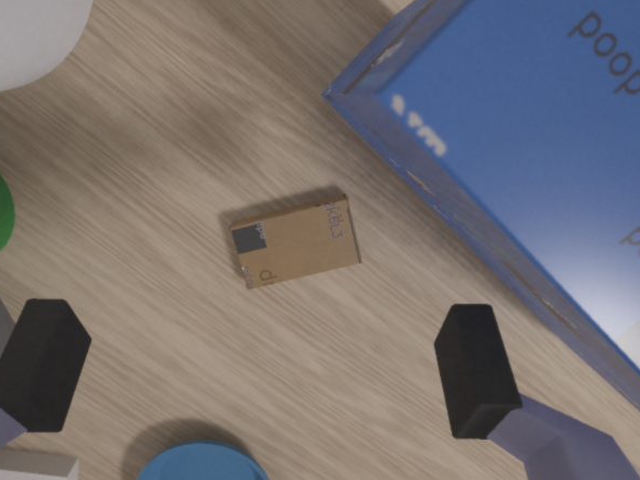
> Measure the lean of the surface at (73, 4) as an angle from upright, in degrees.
About 6 degrees.
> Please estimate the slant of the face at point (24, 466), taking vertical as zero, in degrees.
About 1 degree.
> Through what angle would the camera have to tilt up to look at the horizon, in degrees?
About 72 degrees.
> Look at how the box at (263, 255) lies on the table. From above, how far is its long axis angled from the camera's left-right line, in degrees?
About 13 degrees.
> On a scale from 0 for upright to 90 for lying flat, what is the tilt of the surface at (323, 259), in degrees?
About 90 degrees.
